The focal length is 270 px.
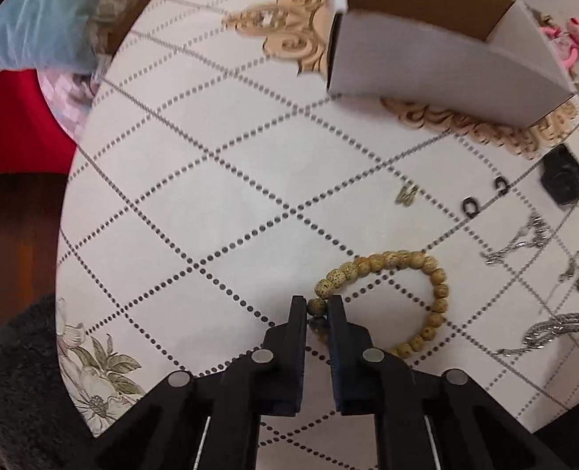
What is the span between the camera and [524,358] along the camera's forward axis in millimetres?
129

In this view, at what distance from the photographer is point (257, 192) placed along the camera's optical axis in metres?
0.153

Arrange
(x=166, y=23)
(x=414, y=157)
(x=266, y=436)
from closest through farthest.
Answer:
(x=266, y=436), (x=414, y=157), (x=166, y=23)

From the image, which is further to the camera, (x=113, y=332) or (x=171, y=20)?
(x=171, y=20)

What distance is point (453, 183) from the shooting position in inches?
5.94

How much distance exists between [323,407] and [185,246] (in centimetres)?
12.3

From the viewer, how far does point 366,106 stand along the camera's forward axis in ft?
0.526

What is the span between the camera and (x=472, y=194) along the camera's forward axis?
0.149 m

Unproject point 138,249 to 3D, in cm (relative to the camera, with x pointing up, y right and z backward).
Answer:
(-0.9, -9.5, -15.0)

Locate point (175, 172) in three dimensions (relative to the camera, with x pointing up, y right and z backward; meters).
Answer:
(0.038, -0.072, -0.156)

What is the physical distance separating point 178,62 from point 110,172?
0.328 feet

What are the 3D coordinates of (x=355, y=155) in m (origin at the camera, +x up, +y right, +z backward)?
(0.048, 0.039, -0.155)

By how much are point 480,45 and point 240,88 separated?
0.153 metres

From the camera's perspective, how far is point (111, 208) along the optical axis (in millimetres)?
155

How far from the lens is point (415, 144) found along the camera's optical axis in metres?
0.155

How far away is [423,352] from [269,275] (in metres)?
0.102

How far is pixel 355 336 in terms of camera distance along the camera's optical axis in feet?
0.287

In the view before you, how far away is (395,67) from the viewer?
4.98 inches

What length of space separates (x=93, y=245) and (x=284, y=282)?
13.5 cm

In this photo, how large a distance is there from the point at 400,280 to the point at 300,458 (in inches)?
5.10

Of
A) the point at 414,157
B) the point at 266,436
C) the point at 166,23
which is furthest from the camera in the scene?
the point at 166,23

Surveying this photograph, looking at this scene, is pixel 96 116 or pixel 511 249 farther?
pixel 96 116

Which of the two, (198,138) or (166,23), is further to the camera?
(166,23)
